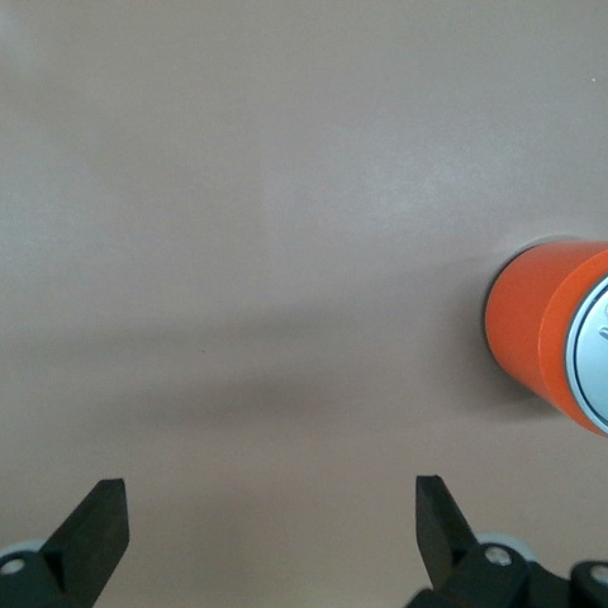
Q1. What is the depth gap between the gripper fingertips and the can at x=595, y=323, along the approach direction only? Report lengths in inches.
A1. approx. 8.9 inches

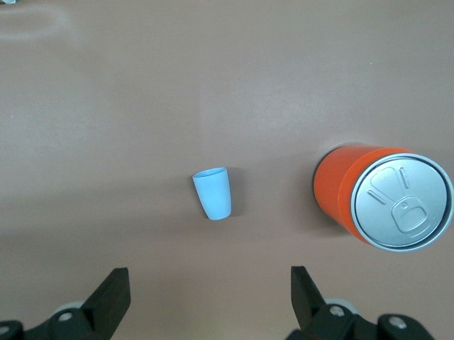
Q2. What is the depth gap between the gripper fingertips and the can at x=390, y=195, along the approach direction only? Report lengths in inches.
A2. approx. 10.6 inches

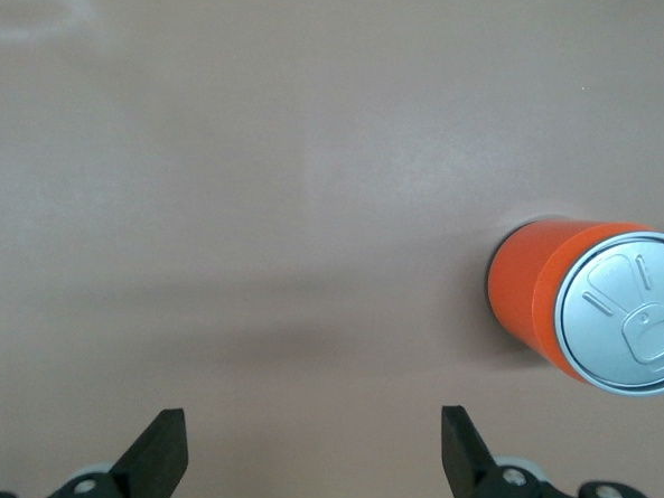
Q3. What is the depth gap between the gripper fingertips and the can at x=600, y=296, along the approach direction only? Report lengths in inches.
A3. approx. 9.9 inches

